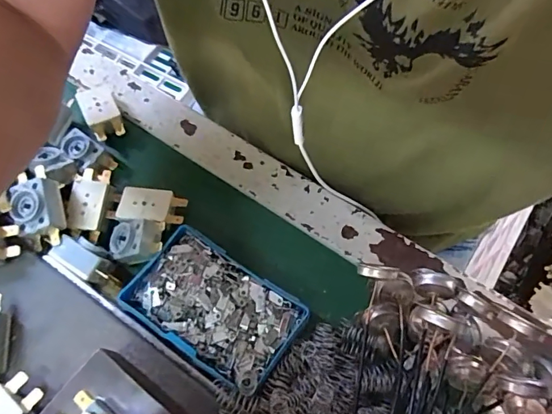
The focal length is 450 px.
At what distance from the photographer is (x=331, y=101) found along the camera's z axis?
33.3 cm

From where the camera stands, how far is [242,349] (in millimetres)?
302

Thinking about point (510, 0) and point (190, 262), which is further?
point (190, 262)

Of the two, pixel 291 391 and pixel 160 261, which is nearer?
pixel 291 391

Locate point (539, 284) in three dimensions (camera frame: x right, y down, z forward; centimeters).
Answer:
(47.5, 13.9, 79.1)

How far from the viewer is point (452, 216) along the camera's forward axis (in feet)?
1.09

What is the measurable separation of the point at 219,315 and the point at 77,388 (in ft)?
0.31

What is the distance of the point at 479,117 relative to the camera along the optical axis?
0.27 metres

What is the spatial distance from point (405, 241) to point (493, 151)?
3.84 inches

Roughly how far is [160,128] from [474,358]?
0.983ft

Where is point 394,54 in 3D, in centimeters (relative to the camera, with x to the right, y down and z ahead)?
(6.6, -8.5, 25.1)

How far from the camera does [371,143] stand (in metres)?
0.34

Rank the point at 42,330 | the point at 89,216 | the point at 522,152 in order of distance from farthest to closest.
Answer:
the point at 89,216
the point at 42,330
the point at 522,152

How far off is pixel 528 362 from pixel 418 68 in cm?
17.1

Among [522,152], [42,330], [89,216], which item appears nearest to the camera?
[522,152]

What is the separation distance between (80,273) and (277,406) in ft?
0.53

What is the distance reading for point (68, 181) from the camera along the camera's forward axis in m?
0.36

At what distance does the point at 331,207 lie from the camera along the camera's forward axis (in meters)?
0.36

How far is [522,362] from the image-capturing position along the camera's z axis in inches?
9.32

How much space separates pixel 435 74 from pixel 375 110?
0.247ft

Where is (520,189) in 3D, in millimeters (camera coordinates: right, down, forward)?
(152, -11, 274)

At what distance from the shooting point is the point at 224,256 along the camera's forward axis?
1.068 feet
